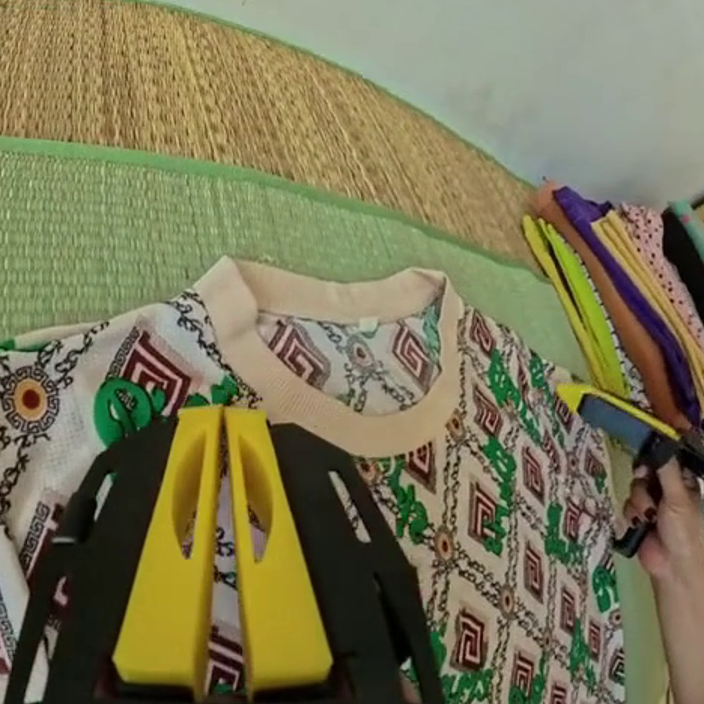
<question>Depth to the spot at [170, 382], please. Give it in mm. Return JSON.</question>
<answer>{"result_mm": 176}</answer>
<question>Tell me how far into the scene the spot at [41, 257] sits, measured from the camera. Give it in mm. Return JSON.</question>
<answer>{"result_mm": 162}</answer>
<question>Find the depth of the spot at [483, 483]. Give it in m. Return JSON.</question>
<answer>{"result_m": 0.307}</answer>
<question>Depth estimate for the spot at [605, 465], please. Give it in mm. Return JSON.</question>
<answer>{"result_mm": 487}</answer>
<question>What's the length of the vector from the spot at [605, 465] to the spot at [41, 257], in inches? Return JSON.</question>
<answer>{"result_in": 23.4}</answer>
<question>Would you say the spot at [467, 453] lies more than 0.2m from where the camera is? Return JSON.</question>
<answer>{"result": true}</answer>
